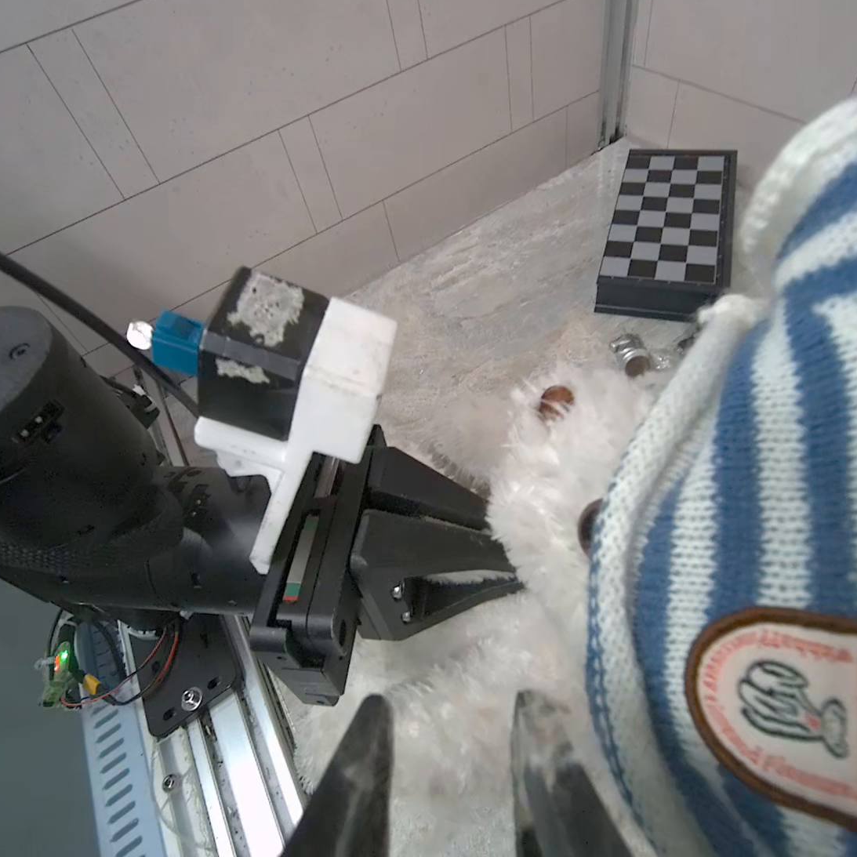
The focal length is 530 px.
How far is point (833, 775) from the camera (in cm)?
8.6
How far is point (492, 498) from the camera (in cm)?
16.9
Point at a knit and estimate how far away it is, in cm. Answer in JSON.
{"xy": [848, 479], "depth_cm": 9.3}
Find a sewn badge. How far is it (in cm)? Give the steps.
Location: (801, 685)
Edge pixels: (800, 809), (831, 616)
Size in the image = sqrt((831 - 800)**2 + (809 - 616)**2) = 195 px
True size ~ 3.1 cm
Distance from the camera = focal length * true size / size in the image = 530 * 3.1 / 195 = 8.4 cm
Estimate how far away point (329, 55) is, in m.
0.569
